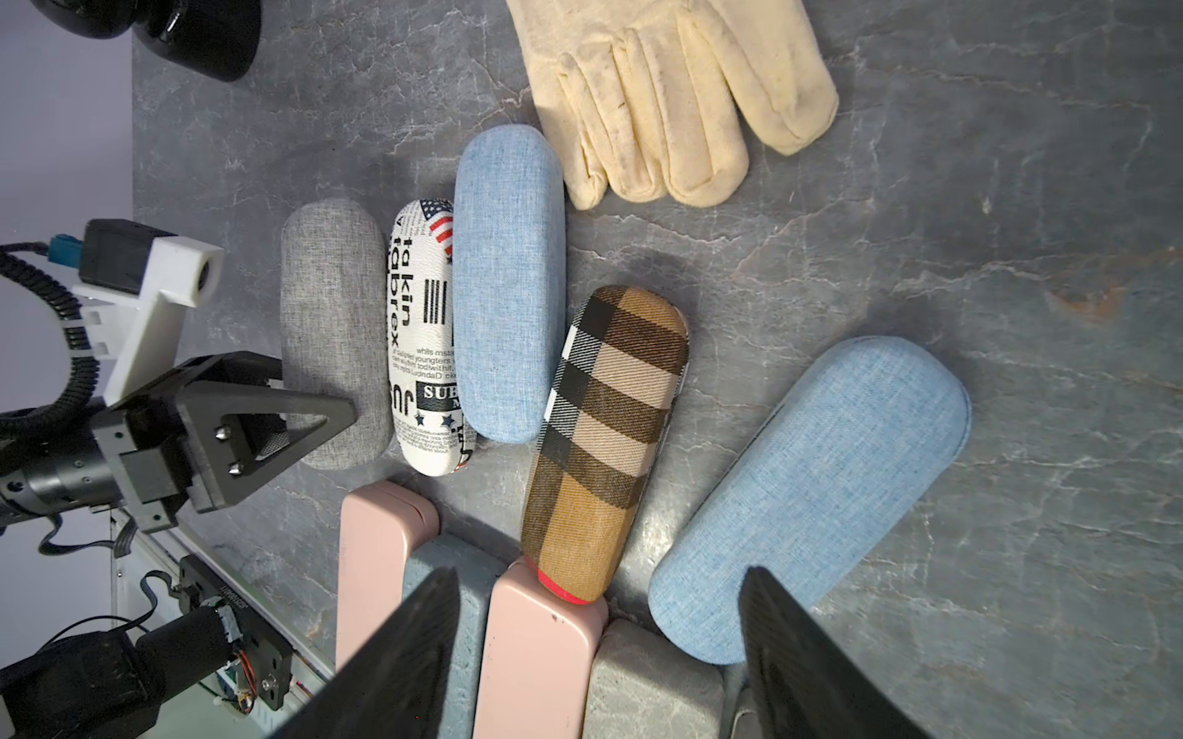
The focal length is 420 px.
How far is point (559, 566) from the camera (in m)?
0.21
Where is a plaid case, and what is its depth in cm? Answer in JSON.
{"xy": [621, 365], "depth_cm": 18.8}
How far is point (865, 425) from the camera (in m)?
0.15
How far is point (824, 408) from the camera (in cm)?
16.0
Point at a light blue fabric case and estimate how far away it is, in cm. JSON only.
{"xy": [864, 432], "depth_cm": 15.6}
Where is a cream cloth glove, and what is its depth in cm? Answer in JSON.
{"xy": [634, 72], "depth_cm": 20.2}
